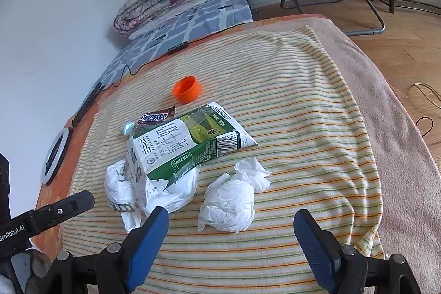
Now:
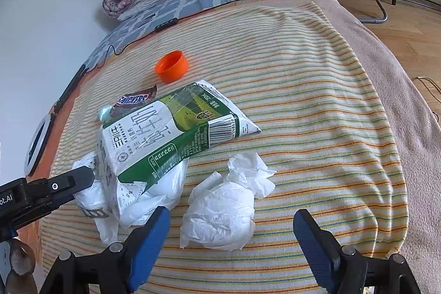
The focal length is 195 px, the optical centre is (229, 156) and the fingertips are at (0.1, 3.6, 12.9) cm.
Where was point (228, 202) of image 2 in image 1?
[234, 192]
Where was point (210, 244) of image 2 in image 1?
[221, 225]
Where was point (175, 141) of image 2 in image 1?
[191, 150]
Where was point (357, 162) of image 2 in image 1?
[335, 163]
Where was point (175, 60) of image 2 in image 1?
[190, 84]
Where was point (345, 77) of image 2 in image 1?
[331, 94]
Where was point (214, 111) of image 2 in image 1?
[221, 128]
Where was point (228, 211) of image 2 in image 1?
[234, 199]
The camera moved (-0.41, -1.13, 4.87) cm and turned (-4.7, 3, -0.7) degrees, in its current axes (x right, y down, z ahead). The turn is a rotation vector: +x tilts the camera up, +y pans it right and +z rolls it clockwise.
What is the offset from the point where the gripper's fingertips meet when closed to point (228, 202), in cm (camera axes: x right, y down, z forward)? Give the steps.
Match in image 1: (234, 192)
Lens distortion: small
With the camera's turn undone = (234, 192) rotated by (4.7, -3, 0.7) degrees = (223, 176)
Shift in y = 176 - 202 = -26 px
Pixels from centre = 176 - 156 = 20 px
Depth = (focal length * move down - pixels from centre * move ahead) / shift = (195 * (-1.13) - 20 * 4.87) / (-26) = (-220.35 - 97.4) / (-26) = -317.75 / (-26) = 12.2 cm
Right of the camera = (x - centre x) * depth / focal length = (228 - 229) * 12.2 / 195 = -0.1 cm
Down from the camera = (y - centre y) * depth / focal length = (202 - 156) * 12.2 / 195 = 2.9 cm
Offset = (right, down, depth) - fingertips = (-0.1, 2.9, 12.2) - (0.1, 3.6, 12.9) = (-0.2, -0.7, -0.7) cm
Would closing now pinch that exact spot? yes
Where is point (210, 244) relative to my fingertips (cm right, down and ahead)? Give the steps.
Match in image 1: (221, 225)
Lens distortion: too large to triangulate
Depth ~ 12.0 cm
Right of the camera ~ -1.3 cm
Down from the camera ~ 5.8 cm
Offset = (right, down, depth) - fingertips = (-1.3, 5.8, 12.0) - (0.1, 3.6, 12.9) = (-1.4, 2.2, -0.9) cm
Would closing now pinch that exact spot? no
